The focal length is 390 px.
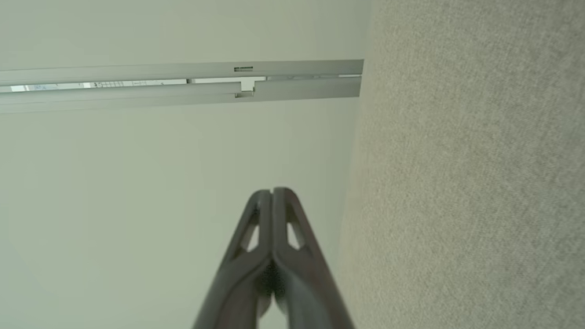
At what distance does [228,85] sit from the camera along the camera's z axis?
2.227ft

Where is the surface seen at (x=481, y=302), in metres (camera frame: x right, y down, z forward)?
(0.099, 0.073, 0.208)

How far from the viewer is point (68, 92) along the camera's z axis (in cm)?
63.6

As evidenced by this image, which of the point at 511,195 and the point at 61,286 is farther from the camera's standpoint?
the point at 61,286

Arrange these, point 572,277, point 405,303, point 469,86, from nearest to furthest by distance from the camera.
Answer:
point 572,277 < point 469,86 < point 405,303

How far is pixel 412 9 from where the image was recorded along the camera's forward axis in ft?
0.873

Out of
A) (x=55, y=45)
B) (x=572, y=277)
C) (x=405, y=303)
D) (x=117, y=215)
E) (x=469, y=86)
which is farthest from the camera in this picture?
(x=117, y=215)

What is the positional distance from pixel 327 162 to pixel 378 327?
461 mm

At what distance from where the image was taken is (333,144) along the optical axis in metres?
0.775

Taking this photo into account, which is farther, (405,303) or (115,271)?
(115,271)

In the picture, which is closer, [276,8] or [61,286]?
[276,8]

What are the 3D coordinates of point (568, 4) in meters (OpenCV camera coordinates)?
(0.102, -0.059, 0.148)

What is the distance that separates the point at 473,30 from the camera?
0.203 metres

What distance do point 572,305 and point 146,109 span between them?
2.146ft

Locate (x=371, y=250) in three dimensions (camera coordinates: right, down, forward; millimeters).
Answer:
(74, 81, 367)

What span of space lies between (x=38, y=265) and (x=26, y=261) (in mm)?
25

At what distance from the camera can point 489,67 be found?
0.631 ft

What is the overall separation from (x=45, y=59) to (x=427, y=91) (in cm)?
62.0

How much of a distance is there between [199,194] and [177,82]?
0.238 metres

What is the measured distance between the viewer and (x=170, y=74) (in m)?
0.650

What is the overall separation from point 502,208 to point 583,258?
0.140 ft

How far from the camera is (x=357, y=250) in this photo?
0.410 m

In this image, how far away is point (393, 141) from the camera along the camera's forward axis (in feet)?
0.989
